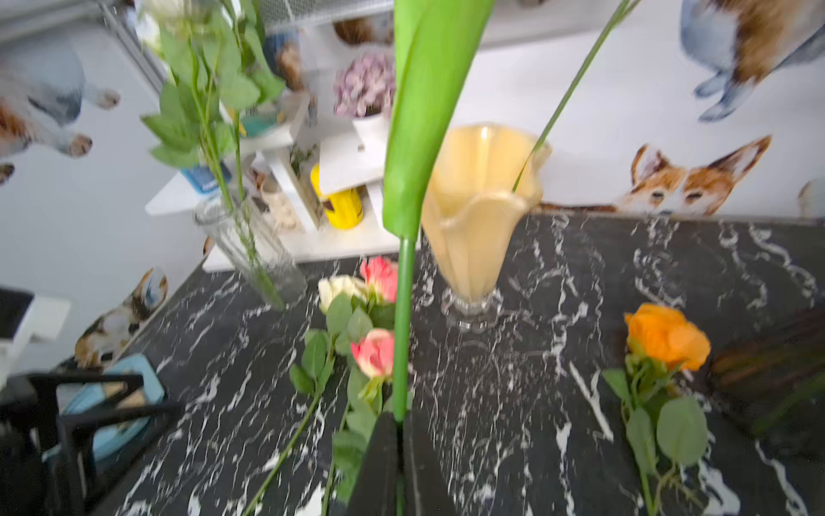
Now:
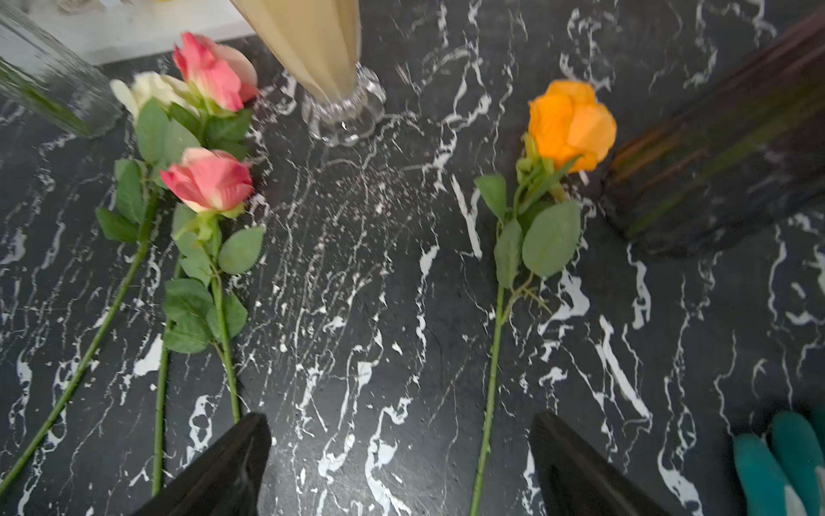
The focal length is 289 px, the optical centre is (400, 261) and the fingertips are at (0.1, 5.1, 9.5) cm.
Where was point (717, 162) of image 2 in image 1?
[814, 383]
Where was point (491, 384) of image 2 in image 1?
out of view
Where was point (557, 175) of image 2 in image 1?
[670, 374]
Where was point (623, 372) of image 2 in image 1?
out of view
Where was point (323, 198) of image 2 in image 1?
[462, 372]
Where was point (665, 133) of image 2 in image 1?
[760, 351]
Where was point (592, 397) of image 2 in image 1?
out of view
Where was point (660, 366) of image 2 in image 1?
out of view
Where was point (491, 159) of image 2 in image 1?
[599, 352]
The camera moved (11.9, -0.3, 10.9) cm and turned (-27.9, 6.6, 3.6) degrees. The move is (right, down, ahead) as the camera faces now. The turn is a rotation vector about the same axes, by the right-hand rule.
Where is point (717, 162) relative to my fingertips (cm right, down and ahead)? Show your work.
Same point in image 1: (814, 383)
Lens distortion: small, but non-square pixels can throw off triangulation
Estimated depth ~ 16.2 cm
Right of the camera ~ 17.8 cm
Down from the camera ~ -5.2 cm
Offset = (right, down, depth) - fingertips = (17.8, -5.2, 16.2) - (0.1, 5.1, 9.5) = (17.7, -10.3, 6.7) cm
Between the fingers? no
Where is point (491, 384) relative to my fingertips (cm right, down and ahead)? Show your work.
Same point in image 1: out of view, so can't triangulate
Estimated depth ~ 23.5 cm
Right of the camera ~ 7.4 cm
Down from the camera ~ 9.3 cm
Offset = (right, down, depth) - fingertips = (7.4, 9.3, 23.5) - (0.1, 5.1, 9.5) = (7.3, 4.2, 14.0) cm
Between the fingers? no
